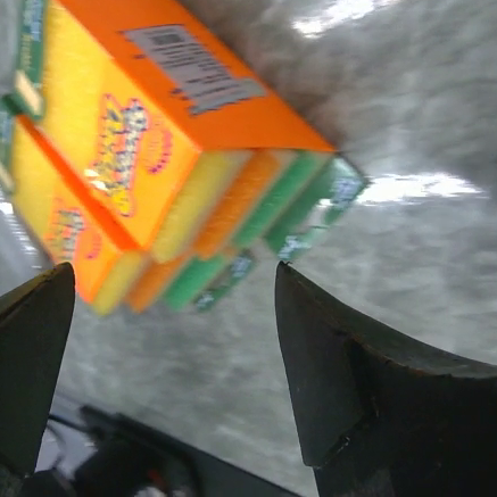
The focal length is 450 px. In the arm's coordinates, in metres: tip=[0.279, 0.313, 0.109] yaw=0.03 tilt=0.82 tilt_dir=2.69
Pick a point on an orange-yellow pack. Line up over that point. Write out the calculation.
Orange-yellow pack: pixel (152, 110)
Going straight down, the gripper lands at: (321, 185)
Offset right in the image ~ -0.037 m
Offset up in the image ~ 0.043 m
Image right, in the arm's axes = (cos(yaw), sin(yaw)) = (cos(0.03), sin(0.03)) = (1.000, 0.030)
Image up, in the arm's axes = (-sin(yaw), cos(yaw)) = (-0.030, 1.000)
Move = offset right * image right + offset up * image up = -0.037 * (1.000, 0.030) + 0.043 * (-0.030, 1.000) = (-0.038, 0.042) m
Goal = tip + move = (0.279, 0.313) + (-0.038, 0.042) = (0.241, 0.355) m
Distance to move = sqrt((-0.038)**2 + 0.042**2) = 0.057 m
Lined up to begin with (within 0.02 m)? 0.057 >= 0.02, so no
